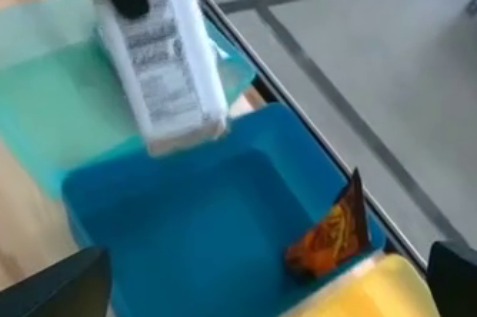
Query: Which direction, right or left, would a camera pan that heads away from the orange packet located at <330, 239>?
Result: left
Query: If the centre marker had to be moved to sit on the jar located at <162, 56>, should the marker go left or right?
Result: left
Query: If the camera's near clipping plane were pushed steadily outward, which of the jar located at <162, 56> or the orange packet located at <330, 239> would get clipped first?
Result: the jar
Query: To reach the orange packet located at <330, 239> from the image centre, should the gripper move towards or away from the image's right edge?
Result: towards
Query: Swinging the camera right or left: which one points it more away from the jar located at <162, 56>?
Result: right
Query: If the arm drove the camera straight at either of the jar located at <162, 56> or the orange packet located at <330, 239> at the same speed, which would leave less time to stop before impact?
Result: the jar
